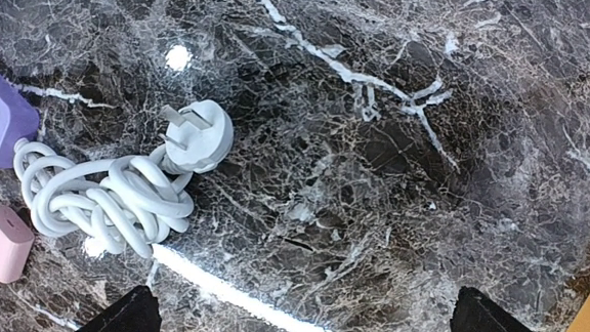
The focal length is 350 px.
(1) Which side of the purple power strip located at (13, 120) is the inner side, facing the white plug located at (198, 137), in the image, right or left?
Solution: right
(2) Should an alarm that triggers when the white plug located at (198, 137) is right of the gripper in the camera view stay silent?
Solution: yes
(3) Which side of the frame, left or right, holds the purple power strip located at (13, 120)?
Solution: left
